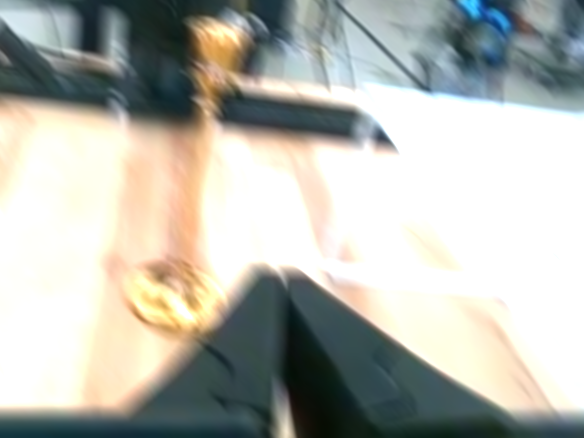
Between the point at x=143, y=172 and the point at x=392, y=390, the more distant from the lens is the point at x=143, y=172.
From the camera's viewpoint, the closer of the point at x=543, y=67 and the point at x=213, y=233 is the point at x=213, y=233.
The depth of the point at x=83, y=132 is 59 cm.
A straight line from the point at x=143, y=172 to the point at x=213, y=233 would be 11 cm long.
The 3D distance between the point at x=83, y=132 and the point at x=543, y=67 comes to 419 cm.
